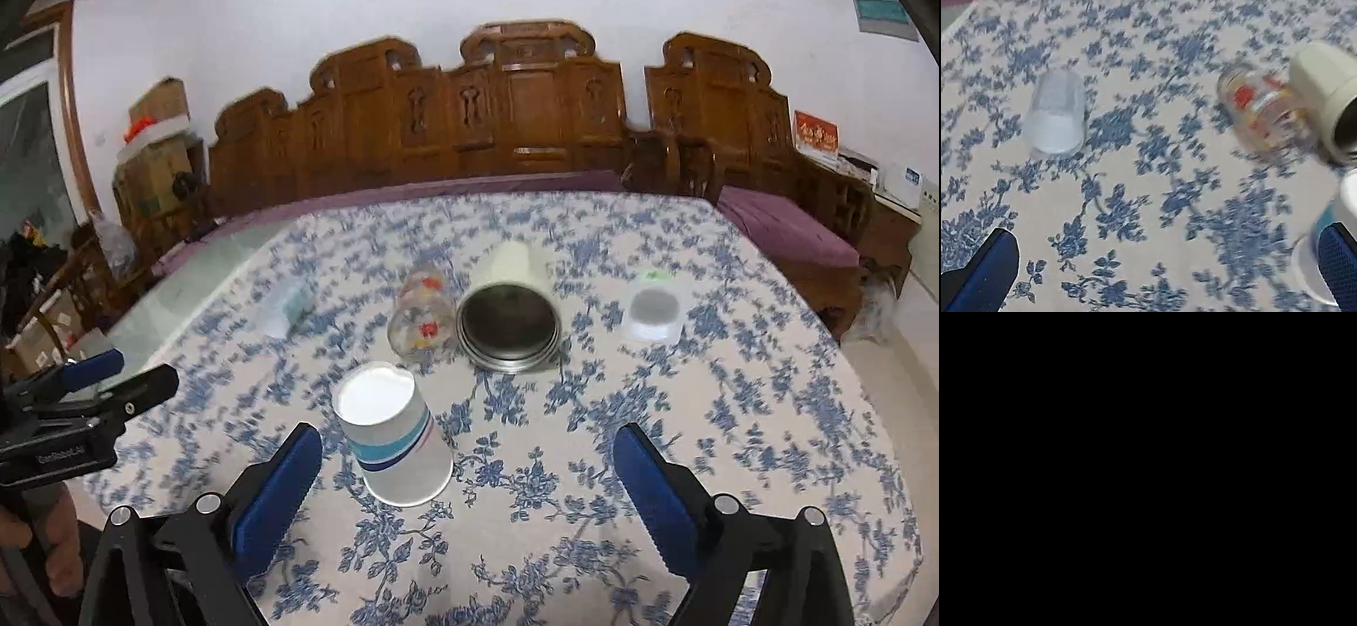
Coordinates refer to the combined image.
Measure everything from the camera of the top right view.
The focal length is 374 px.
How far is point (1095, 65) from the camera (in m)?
0.48
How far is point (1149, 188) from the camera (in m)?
0.32
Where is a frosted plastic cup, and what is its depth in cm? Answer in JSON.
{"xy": [1057, 113], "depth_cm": 32.8}
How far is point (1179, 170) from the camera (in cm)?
33.8
